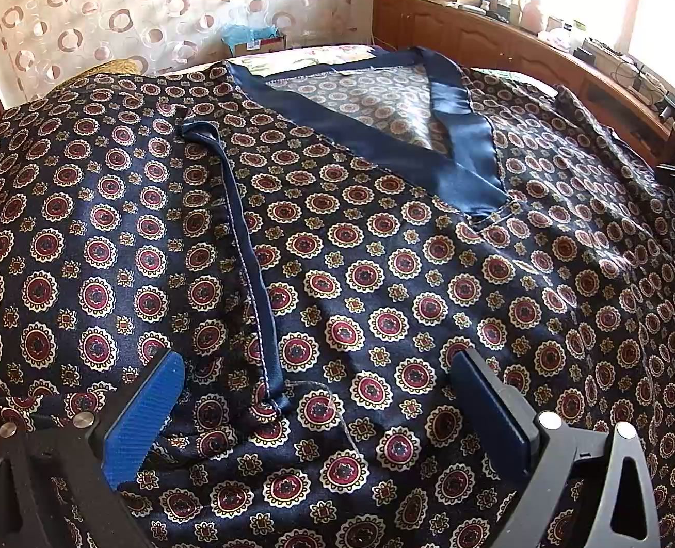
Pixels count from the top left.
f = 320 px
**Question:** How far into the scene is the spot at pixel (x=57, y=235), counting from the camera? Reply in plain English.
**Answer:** Its depth is about 9.3 cm.

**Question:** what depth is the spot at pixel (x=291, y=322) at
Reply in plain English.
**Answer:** Estimated at 12.0 cm.

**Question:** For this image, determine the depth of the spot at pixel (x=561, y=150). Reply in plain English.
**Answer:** That's 20.8 cm.

